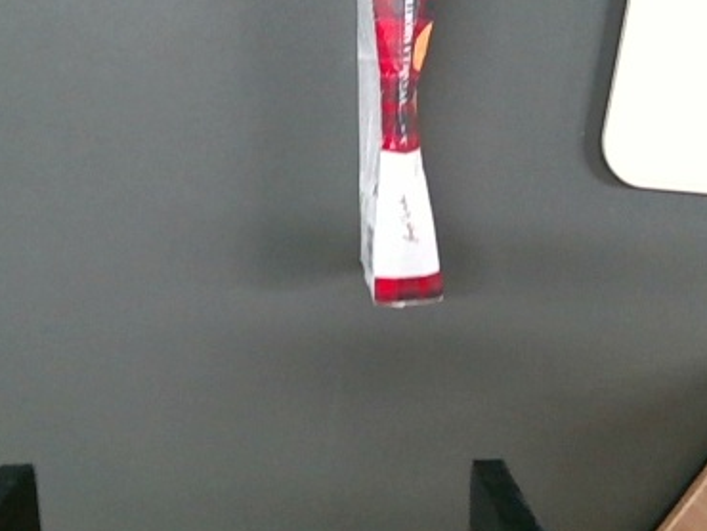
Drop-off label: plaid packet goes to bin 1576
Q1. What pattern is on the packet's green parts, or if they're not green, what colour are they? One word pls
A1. Red

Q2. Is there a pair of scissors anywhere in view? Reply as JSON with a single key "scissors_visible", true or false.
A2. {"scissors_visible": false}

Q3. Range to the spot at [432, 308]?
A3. 55.4 cm

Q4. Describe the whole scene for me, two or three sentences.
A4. A narrow packet with red plaid and white sections lies on a plain dark grey surface, running in from the top edge. Part of a white object with a rounded corner shows at the upper right, and a bit of something brown is in the lower right corner. Two dark gripper fingers poke in along the bottom edge.

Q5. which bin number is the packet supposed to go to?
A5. Bin 1576

